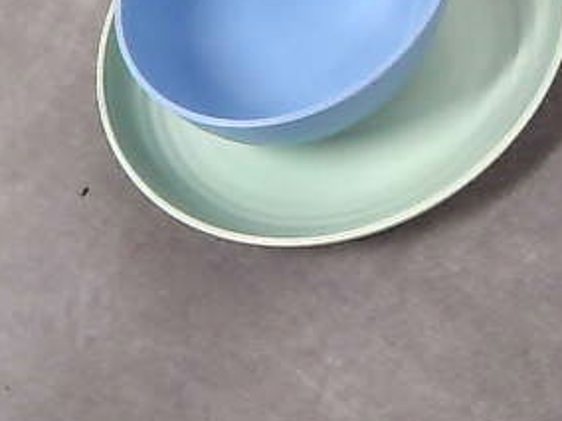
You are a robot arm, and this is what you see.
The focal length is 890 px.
Input: Is the spot at 293,410 out past 80 centimetres from the camera?
Output: nope
Input: What's the depth to the spot at 48,78 in centimeters?
Output: Roughly 45.2 centimetres from the viewpoint.
Input: Depth to the spot at 335,115, please. Use centimeters.
Output: Roughly 34.0 centimetres.
